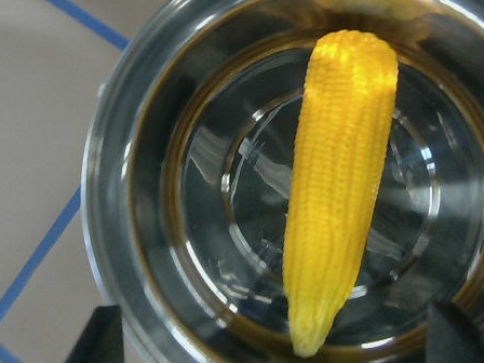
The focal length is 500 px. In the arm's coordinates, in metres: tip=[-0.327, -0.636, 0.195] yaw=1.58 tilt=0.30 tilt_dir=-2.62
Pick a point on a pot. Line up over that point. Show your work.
Pot: pixel (187, 169)
Going straight down, the gripper lands at: (286, 275)
Gap right in the image ≈ -0.058 m
Gap up in the image ≈ 0.060 m
Image right, in the arm's axes = (cos(yaw), sin(yaw)) = (cos(1.58), sin(1.58)) = (-0.009, 1.000)
Image up, in the arm's axes = (-sin(yaw), cos(yaw)) = (-1.000, -0.009)
Move = gap right · image right + gap up · image up = -0.058 · (-0.009, 1.000) + 0.060 · (-1.000, -0.009) = (-0.059, -0.059) m
Goal = tip + move = (-0.327, -0.636) + (-0.059, -0.059) = (-0.386, -0.695) m
Length of the move = √((-0.059)² + (-0.059)²) = 0.083 m
Lined up to begin with (within 0.02 m)? 0.083 ≥ 0.02, so no
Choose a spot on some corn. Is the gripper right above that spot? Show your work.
Corn: pixel (345, 120)
Going straight down, the gripper lands at: (286, 275)
Gap right in the image ≈ 0.034 m
Gap up in the image ≈ 0.080 m
Image right, in the arm's axes = (cos(yaw), sin(yaw)) = (cos(1.58), sin(1.58)) = (-0.009, 1.000)
Image up, in the arm's axes = (-sin(yaw), cos(yaw)) = (-1.000, -0.009)
Move = gap right · image right + gap up · image up = 0.034 · (-0.009, 1.000) + 0.080 · (-1.000, -0.009) = (-0.080, 0.033) m
Goal = tip + move = (-0.327, -0.636) + (-0.080, 0.033) = (-0.407, -0.603) m
Length of the move = √((-0.080)² + 0.033²) = 0.087 m
Lined up (within 0.02 m)? 0.087 ≥ 0.02, so no
